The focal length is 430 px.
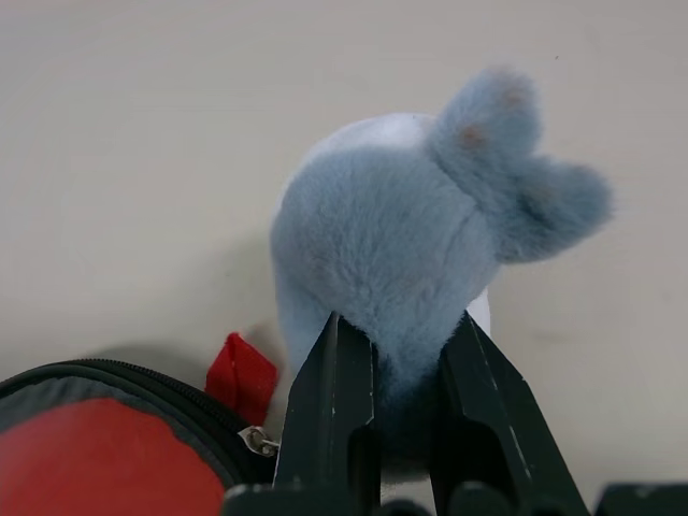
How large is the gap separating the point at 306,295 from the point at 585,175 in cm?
5.4

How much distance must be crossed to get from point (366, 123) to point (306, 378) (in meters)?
0.054

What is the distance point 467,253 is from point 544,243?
14mm

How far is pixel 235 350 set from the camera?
163mm

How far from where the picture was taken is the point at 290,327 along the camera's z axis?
92mm

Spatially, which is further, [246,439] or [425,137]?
[246,439]

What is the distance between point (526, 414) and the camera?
0.062 m

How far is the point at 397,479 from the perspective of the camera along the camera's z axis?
0.075 m

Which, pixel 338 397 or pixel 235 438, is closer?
pixel 338 397

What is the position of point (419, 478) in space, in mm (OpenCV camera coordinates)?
(14, 39, 75)

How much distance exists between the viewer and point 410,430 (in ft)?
0.230

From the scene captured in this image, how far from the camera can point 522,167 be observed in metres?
0.071

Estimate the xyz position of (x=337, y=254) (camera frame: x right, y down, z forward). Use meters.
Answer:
(0.000, -0.001, 0.072)

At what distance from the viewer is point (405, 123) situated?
84mm

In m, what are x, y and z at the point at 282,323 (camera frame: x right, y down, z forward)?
(-0.013, 0.015, 0.098)

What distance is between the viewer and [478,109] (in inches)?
2.89

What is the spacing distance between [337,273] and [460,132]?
3.2 cm

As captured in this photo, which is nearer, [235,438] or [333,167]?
[333,167]

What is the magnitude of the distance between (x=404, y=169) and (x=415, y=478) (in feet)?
0.178

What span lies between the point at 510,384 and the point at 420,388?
0.54 inches

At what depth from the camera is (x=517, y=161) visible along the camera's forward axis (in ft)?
0.234
